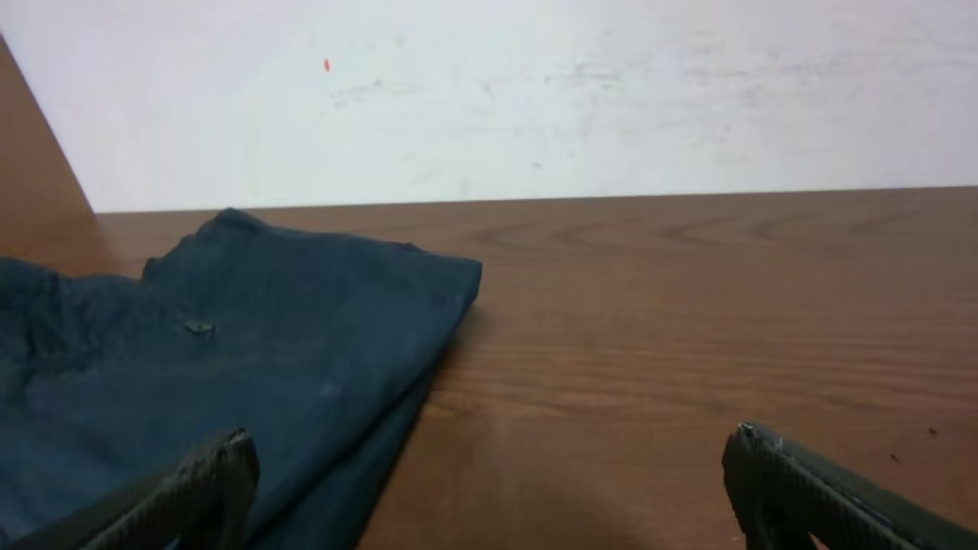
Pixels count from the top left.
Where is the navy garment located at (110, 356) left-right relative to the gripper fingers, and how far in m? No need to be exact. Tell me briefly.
From here, 0.27 metres left.
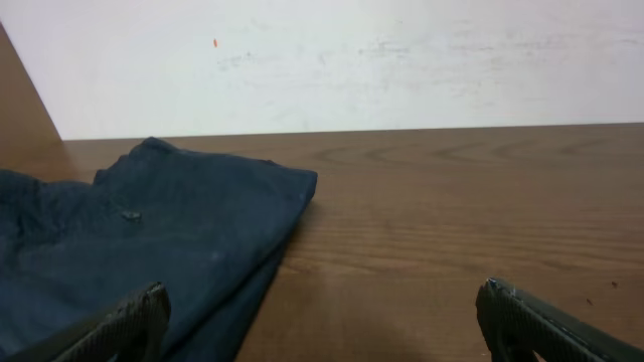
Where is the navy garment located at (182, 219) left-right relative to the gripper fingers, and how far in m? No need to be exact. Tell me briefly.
From here, 0.14 metres left.
